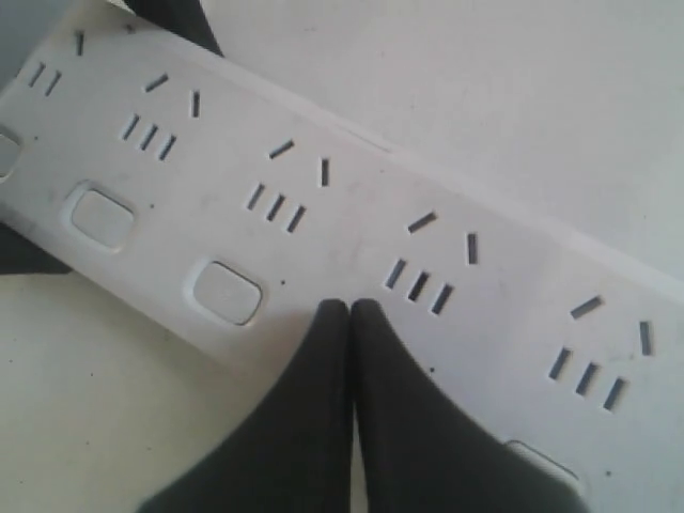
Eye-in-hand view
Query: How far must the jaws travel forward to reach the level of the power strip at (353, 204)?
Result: 1.4 cm.
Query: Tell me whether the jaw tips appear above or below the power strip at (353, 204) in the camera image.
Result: Below.
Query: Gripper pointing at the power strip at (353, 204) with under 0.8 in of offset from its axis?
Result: No.
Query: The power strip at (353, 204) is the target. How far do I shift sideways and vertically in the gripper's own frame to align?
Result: 0.4 cm to the right, then 3.7 cm up.
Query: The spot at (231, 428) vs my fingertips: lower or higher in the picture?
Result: Lower.
